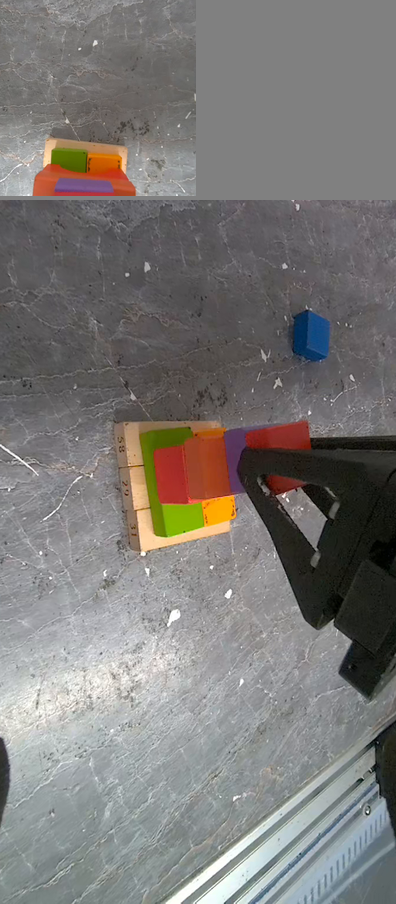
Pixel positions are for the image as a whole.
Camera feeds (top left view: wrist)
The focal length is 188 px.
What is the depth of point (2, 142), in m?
0.188
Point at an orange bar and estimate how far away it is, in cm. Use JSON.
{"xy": [104, 161], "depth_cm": 15.3}
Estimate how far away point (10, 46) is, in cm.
19.3
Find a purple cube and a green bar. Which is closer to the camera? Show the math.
Purple cube: pixel (84, 186), depth ≈ 10.1 cm
Green bar: pixel (69, 158), depth ≈ 15.4 cm
Compare the depths: 10.1 < 15.4
Closer: purple cube
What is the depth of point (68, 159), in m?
0.154
